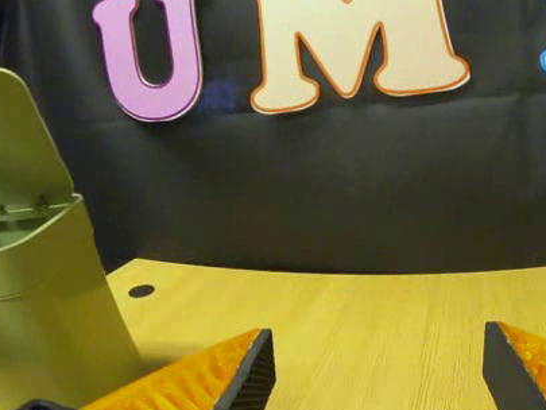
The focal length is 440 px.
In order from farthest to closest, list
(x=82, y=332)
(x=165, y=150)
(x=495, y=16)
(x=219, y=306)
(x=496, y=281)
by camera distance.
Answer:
1. (x=165, y=150)
2. (x=219, y=306)
3. (x=496, y=281)
4. (x=495, y=16)
5. (x=82, y=332)

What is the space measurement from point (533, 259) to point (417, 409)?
1.329ft

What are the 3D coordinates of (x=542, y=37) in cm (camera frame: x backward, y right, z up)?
(-51.2, 40.6, 28.7)

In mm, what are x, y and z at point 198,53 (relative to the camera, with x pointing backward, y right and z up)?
(-744, -149, 309)

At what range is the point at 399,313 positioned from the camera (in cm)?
60.9

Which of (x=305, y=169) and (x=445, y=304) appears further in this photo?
(x=305, y=169)

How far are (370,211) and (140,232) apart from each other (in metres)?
0.521

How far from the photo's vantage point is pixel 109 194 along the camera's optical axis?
37.23 inches

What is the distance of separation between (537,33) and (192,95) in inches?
24.37

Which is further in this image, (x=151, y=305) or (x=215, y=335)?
(x=151, y=305)

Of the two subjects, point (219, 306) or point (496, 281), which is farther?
point (219, 306)

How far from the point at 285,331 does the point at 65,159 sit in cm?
71.0

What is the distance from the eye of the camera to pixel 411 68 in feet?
2.010

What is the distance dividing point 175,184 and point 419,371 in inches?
23.67

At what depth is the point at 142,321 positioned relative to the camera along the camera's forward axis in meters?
0.684

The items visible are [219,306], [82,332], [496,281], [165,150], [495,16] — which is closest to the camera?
[82,332]

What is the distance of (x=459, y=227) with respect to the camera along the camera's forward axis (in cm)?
67.6

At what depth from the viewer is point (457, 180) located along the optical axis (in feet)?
2.122

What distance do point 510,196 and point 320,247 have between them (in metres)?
0.356

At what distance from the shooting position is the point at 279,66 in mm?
698

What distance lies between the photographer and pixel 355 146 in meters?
0.695

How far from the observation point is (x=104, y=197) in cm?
95.5

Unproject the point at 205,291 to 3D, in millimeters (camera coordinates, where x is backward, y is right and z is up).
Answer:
(-769, -128, -181)
